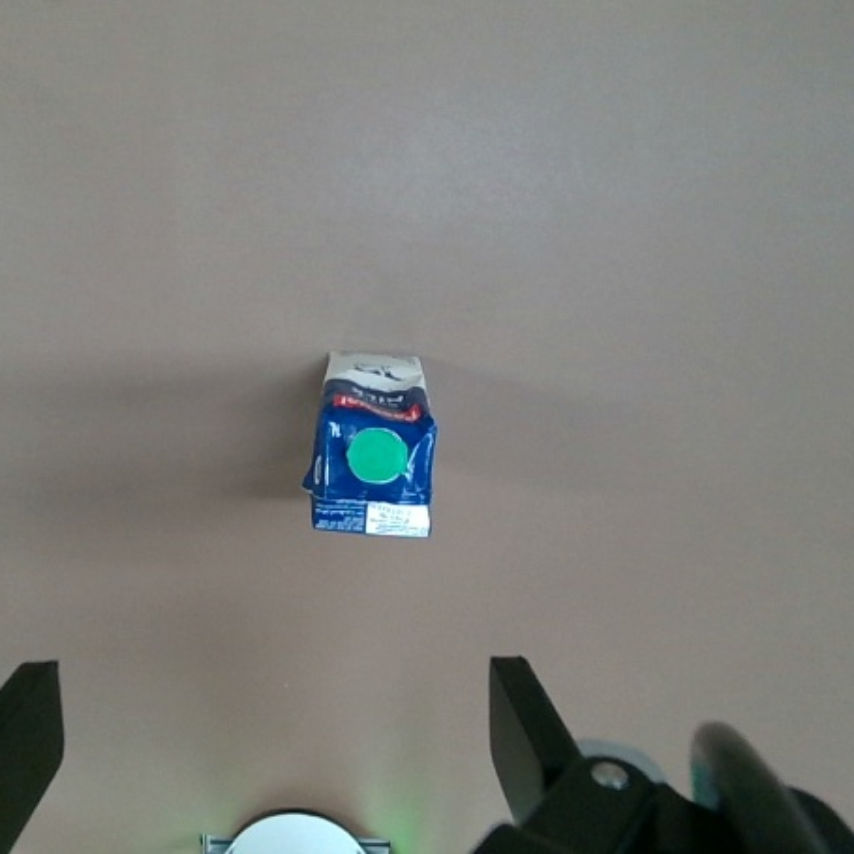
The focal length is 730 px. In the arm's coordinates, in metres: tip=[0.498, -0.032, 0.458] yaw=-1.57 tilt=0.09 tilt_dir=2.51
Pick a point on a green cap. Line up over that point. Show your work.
Green cap: pixel (380, 455)
Going straight down, the gripper lands at: (324, 418)
Gap right in the image: about 0.032 m
Gap up in the image: about -0.018 m
Image right, in the arm's axes = (cos(yaw), sin(yaw)) = (cos(-1.57), sin(-1.57)) = (0.001, -1.000)
Image up, in the arm's axes = (-sin(yaw), cos(yaw)) = (1.000, 0.001)
Move = gap right * image right + gap up * image up = 0.032 * (0.001, -1.000) + (-0.018) * (1.000, 0.001) = (-0.018, -0.032) m
Target = tip + move = (0.498, -0.032) + (-0.018, -0.032) = (0.480, -0.064) m
Length of the move = sqrt((-0.018)^2 + (-0.032)^2) = 0.037 m
Lined up before moving (within 0.02 m)? 0.037 >= 0.02, so no
